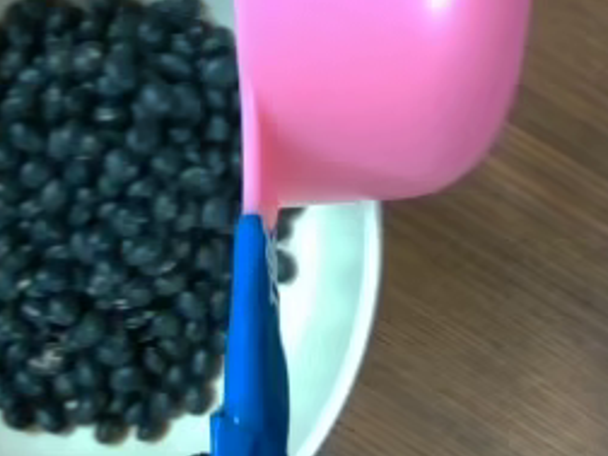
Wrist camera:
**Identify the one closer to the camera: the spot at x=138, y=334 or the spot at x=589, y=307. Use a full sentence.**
Of the spot at x=138, y=334 and the spot at x=589, y=307, nearest the camera position is the spot at x=138, y=334.

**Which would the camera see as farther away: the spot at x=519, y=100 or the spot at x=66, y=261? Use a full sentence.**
Seen from the camera, of the spot at x=519, y=100 and the spot at x=66, y=261 the further one is the spot at x=519, y=100.

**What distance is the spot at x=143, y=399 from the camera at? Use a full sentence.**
The spot at x=143, y=399 has a depth from the camera of 0.229 metres.

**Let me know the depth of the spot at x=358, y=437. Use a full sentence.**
The range from the camera to the spot at x=358, y=437 is 0.272 metres.

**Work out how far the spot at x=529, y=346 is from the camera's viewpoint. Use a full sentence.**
Seen from the camera, the spot at x=529, y=346 lies at a depth of 0.268 metres.

